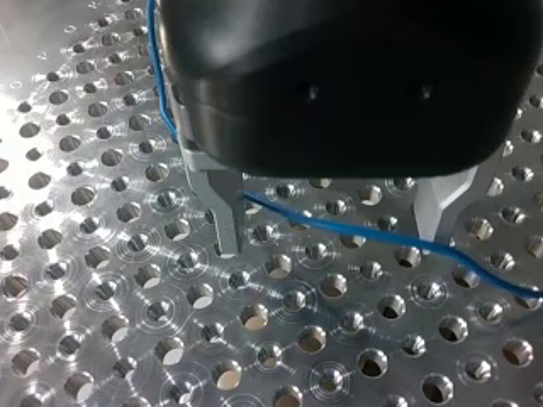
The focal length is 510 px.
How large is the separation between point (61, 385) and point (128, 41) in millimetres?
159

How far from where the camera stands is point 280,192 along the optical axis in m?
0.19

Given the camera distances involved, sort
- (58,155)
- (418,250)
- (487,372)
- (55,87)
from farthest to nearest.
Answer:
(55,87) > (58,155) > (418,250) > (487,372)

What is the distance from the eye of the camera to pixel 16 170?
20.9 centimetres

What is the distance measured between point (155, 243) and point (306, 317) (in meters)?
0.06

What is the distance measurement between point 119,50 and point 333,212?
132mm

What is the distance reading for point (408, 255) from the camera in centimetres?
17.7

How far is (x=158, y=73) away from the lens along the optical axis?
232 millimetres

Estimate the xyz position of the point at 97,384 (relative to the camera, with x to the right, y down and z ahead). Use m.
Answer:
(-0.053, 0.056, 0.160)

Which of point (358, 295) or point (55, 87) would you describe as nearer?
point (358, 295)

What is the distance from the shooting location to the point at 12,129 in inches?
8.72

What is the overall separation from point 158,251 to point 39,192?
0.06 metres

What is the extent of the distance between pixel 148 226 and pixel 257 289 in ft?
0.16

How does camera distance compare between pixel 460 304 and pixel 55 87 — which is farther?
pixel 55 87

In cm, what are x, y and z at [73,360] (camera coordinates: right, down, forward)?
(-6.2, 5.0, 16.5)

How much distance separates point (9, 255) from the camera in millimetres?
188

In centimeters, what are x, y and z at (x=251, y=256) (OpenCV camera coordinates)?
(-0.7, 1.9, 18.1)

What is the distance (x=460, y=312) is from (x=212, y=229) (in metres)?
0.09

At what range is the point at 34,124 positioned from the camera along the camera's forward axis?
0.730ft

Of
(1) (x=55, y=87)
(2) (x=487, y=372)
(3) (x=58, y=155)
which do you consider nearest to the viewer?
(2) (x=487, y=372)

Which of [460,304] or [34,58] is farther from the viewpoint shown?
[34,58]

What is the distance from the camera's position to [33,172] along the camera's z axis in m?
0.21

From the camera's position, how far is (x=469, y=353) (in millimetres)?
157
